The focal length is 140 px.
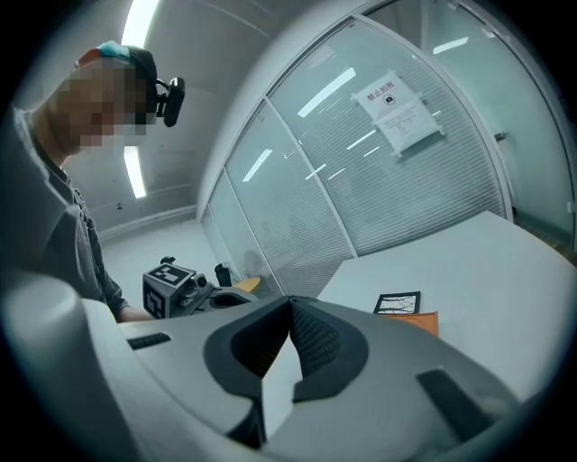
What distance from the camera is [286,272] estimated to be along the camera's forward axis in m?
1.51

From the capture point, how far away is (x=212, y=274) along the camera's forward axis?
298.6 cm

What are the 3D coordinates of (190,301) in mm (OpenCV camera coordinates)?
(-144, 108, 159)

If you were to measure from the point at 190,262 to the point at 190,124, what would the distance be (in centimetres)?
295.3

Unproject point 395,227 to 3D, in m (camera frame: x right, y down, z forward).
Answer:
(0.664, 0.002, 0.725)

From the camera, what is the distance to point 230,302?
0.671 feet

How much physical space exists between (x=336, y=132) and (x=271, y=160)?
2.056 ft

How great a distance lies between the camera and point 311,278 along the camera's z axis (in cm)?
129.0

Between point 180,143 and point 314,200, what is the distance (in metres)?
2.88

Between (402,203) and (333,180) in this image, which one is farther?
(333,180)

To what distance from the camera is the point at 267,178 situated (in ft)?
4.20

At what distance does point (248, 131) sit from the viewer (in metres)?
1.27

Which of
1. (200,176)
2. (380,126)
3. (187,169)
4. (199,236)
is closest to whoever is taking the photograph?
(380,126)

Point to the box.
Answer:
[419,322]

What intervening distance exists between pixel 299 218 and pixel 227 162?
1324mm

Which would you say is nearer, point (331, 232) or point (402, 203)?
point (402, 203)

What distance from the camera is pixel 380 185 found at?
2.360 feet

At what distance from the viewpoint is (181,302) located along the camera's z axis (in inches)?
5.90
